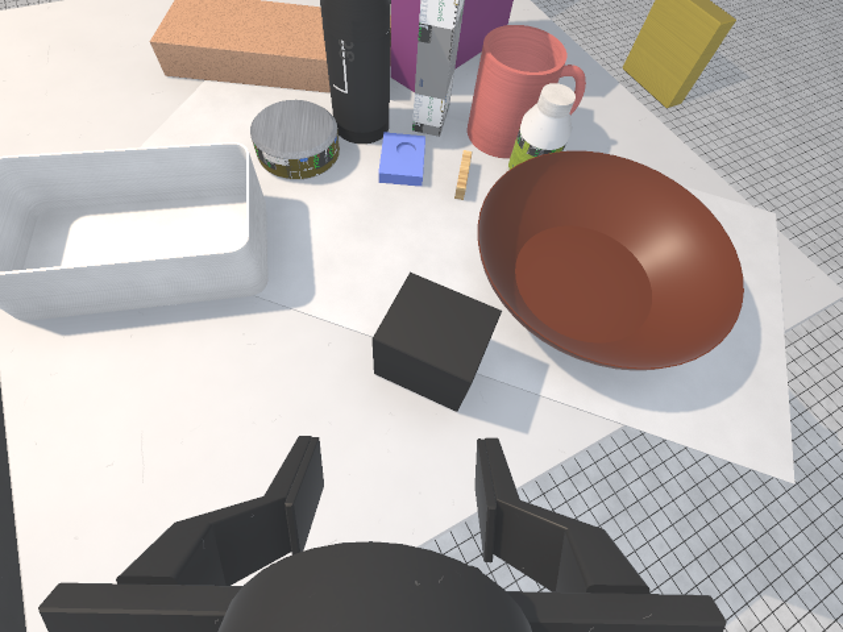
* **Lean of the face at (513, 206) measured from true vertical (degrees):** 42°
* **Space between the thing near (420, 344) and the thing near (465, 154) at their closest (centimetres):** 14.5 centimetres
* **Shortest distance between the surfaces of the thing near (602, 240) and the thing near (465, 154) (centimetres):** 4.9 centimetres
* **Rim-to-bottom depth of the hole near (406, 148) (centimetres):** 0.4 centimetres
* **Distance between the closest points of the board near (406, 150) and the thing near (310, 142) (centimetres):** 4.4 centimetres
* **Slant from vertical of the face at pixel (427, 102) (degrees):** 0°
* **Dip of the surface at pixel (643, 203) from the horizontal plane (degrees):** 50°
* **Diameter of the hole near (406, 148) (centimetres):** 2.1 centimetres
